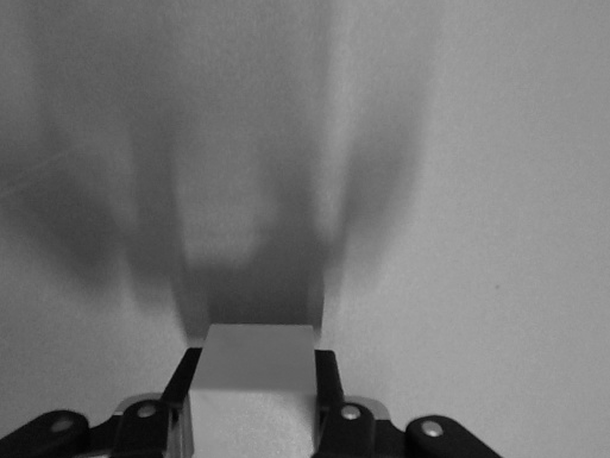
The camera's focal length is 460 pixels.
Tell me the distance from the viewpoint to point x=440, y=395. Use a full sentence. The distance from the camera to point x=440, y=395 is 19.2 centimeters.
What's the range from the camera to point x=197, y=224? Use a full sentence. The camera is separated from point x=197, y=224 by 15.6 centimeters.
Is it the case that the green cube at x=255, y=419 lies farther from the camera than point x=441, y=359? No
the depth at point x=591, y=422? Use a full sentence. From the viewpoint of this photo, point x=591, y=422 is 20.3 centimeters away.
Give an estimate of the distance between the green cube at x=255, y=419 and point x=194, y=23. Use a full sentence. From the green cube at x=255, y=419 to point x=194, y=23 it is 11.5 centimeters.
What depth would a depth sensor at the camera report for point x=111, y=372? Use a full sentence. The camera is separated from point x=111, y=372 by 17.6 centimeters.
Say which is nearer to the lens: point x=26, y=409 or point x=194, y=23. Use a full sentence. Looking at point x=26, y=409 and point x=194, y=23, what sits nearer the lens is point x=194, y=23.
